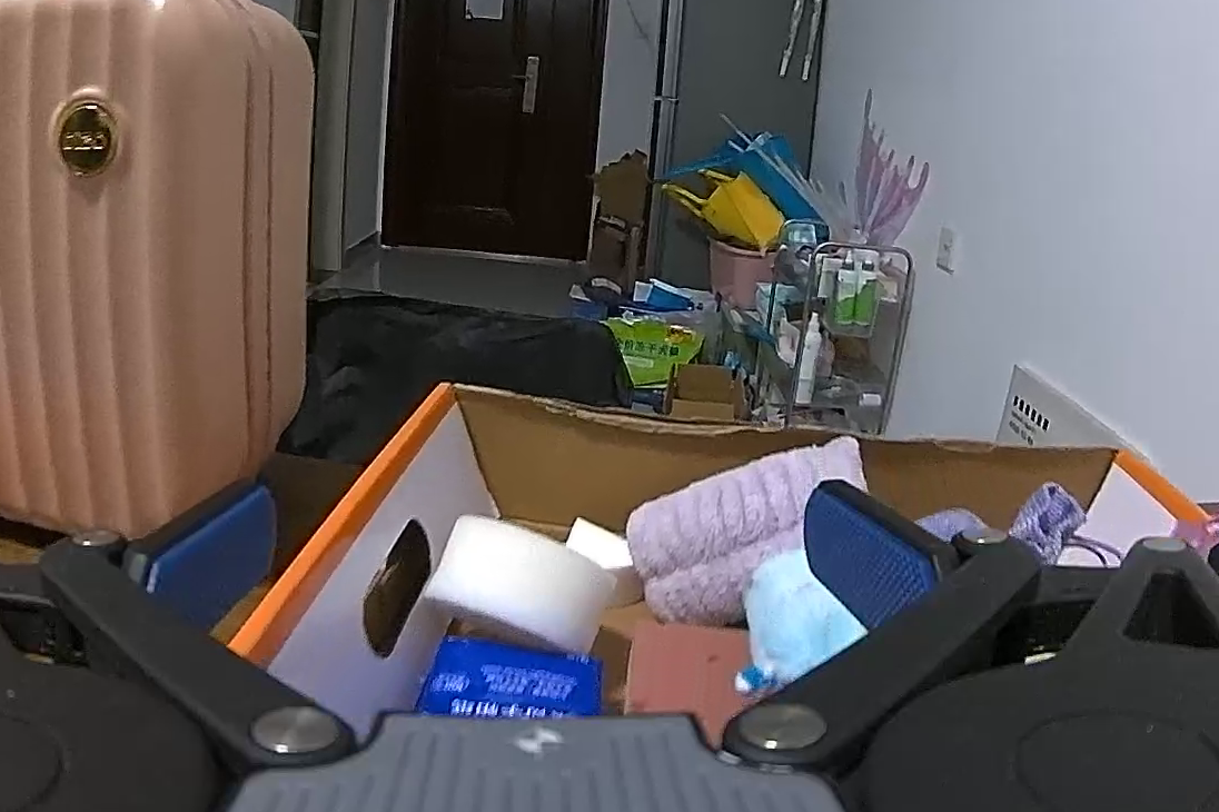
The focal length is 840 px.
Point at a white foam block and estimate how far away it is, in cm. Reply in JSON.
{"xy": [518, 575], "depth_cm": 24.7}
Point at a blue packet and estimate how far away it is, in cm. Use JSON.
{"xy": [506, 681], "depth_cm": 23.0}
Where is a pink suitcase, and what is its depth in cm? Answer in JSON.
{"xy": [12, 253], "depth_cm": 26.7}
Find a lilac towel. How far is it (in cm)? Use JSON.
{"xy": [730, 524], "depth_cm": 27.3}
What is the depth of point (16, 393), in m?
0.280
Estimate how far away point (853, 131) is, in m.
2.301
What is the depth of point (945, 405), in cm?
154.2
